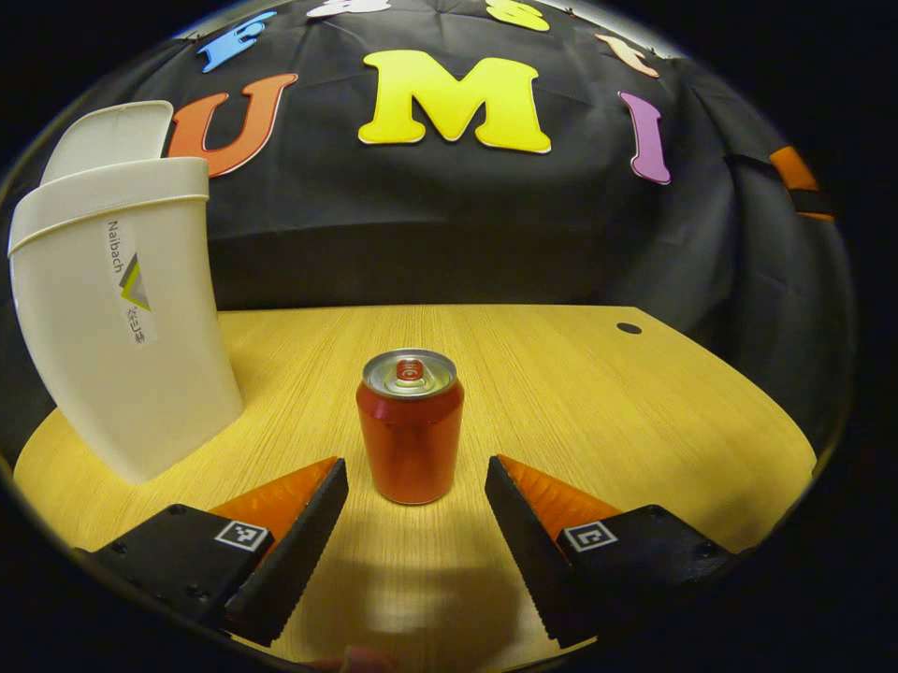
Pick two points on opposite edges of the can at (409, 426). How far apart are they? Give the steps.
Real size: about 5.5 cm
Endpoints: (361, 426), (459, 426)
Apparent size = 459 - 361 = 98 px
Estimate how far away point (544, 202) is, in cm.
44.5
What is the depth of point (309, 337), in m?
0.438
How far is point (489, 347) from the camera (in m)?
0.405
